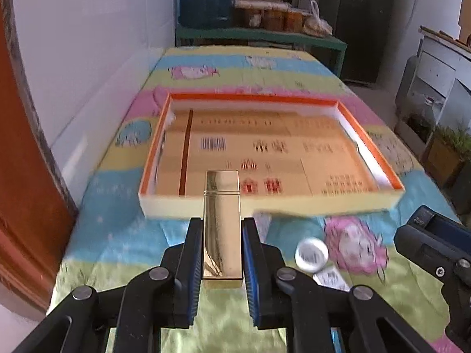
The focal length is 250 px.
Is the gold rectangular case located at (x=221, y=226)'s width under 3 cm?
yes
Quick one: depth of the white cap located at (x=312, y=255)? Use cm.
21 cm
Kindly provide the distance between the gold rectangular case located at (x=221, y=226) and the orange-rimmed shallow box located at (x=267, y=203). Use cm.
13 cm
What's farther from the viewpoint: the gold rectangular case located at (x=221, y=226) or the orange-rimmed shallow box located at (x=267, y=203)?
the orange-rimmed shallow box
